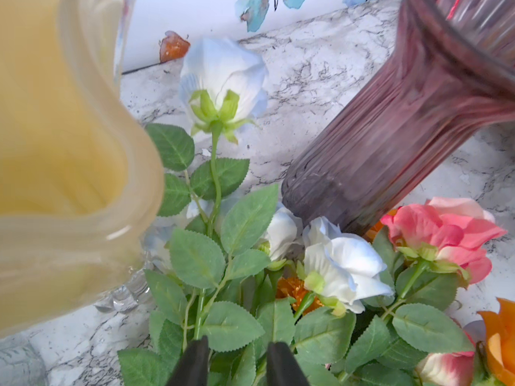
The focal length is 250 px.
Straight-line range from the fingertips to the pink rose at (441,230): 197 mm.
